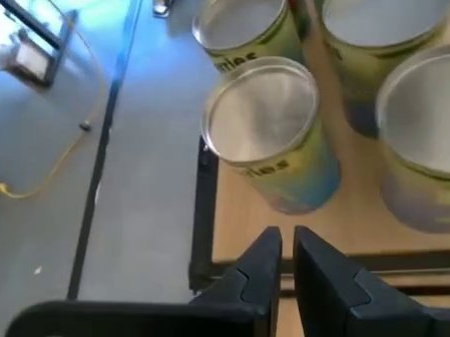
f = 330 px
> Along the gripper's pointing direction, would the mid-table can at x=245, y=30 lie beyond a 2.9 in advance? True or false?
true
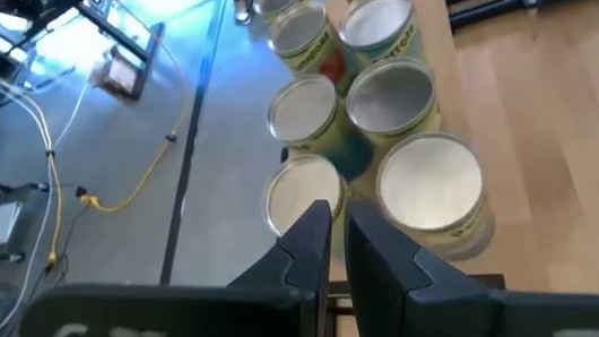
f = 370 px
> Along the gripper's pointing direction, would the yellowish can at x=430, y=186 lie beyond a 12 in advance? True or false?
false
